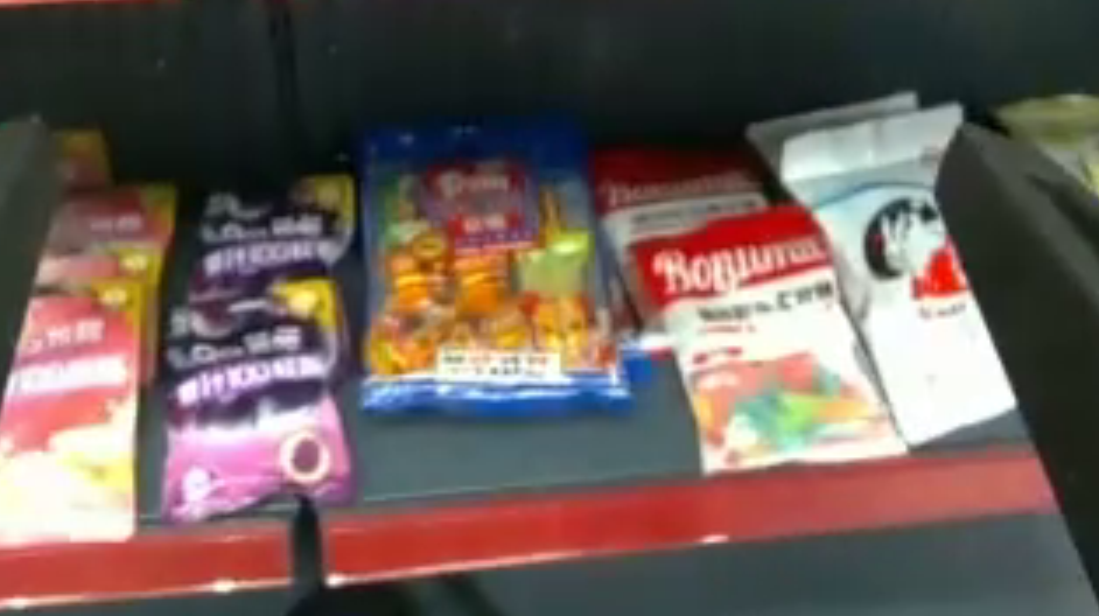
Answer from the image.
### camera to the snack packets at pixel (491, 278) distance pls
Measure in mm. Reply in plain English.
721mm, roughly.

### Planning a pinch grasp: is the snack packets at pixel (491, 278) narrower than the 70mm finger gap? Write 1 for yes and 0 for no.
0

